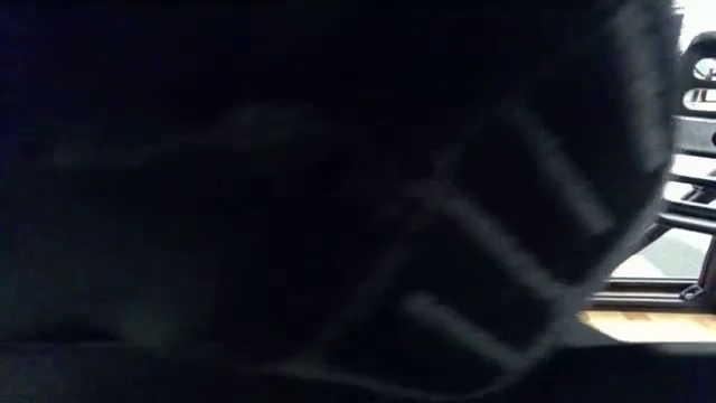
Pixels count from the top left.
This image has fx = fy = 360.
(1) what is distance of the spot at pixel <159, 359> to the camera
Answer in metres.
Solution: The spot at pixel <159, 359> sits about 0.036 metres away.
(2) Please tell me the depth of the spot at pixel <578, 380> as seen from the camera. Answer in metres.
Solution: It's about 0.047 metres away.
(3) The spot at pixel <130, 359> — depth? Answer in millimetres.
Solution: The depth is 35 millimetres.
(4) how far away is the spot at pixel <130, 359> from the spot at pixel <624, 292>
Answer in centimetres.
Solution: That's roughly 73.0 centimetres.
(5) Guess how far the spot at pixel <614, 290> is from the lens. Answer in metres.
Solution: It's roughly 0.598 metres from the lens.
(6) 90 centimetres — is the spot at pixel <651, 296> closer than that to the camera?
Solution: Yes
